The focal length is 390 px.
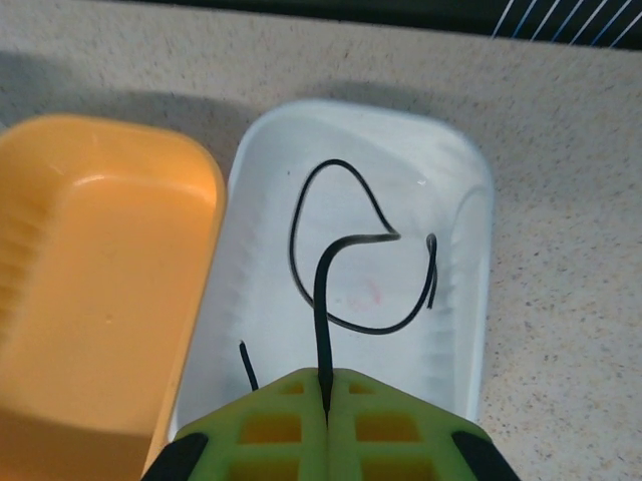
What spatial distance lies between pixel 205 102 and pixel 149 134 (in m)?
0.099

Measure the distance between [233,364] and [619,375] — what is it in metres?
0.273

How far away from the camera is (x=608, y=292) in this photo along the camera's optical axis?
29.3cm

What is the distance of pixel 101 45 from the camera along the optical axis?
34.7 cm

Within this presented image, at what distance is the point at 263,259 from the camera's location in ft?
0.957

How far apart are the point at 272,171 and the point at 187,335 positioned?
0.136 metres

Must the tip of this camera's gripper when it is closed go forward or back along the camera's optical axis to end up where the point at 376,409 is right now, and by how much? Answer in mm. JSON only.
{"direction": "back", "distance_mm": 22}

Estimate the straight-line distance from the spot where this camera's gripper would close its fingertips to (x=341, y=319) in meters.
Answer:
0.189

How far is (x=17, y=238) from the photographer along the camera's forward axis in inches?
10.79

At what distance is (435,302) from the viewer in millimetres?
282

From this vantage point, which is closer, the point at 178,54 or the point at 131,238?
the point at 131,238

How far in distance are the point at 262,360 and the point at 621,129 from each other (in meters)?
0.351

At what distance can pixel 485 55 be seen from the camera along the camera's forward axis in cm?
35.0

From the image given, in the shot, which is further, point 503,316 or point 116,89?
point 116,89

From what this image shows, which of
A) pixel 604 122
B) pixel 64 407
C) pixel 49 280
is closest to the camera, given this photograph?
pixel 64 407

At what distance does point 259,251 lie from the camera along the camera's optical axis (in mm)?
293

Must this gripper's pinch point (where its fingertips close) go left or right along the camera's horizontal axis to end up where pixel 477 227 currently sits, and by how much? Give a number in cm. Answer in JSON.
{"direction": "right", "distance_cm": 9.6}

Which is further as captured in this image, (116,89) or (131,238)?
(116,89)

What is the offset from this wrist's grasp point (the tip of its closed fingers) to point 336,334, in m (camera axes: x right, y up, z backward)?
(0.009, -0.029, -0.185)

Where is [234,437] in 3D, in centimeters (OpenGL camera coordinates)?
(-1.4, -3.1, -6.3)

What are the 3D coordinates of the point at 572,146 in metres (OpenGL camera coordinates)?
(0.209, 0.082, -0.326)

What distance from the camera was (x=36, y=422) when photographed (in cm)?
25.8

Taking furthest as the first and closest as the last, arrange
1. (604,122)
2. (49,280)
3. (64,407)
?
(604,122), (49,280), (64,407)

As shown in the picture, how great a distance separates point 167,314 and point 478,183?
230mm

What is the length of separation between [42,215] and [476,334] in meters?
0.310

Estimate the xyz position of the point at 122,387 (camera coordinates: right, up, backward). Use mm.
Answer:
(-136, -97, -265)

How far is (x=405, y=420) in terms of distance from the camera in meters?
0.070
